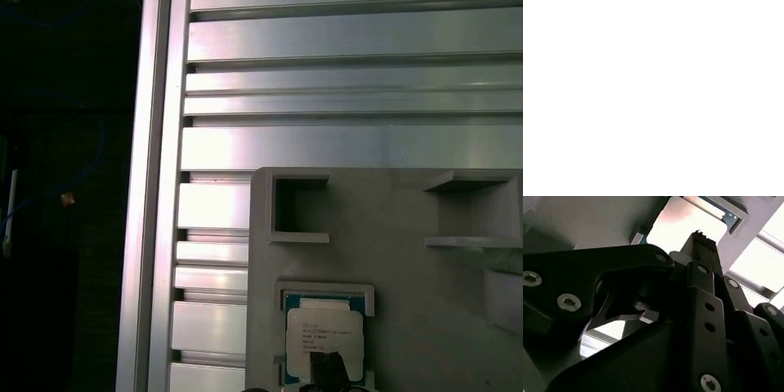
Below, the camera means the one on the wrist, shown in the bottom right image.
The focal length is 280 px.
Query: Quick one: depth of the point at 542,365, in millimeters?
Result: 72 mm
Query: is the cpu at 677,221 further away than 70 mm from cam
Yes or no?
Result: Yes
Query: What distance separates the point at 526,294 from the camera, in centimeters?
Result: 7.4 cm
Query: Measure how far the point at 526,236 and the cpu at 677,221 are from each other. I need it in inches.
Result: 4.1 in
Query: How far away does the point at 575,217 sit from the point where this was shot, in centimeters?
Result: 19.2 cm
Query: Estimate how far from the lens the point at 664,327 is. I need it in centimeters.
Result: 8.9 cm
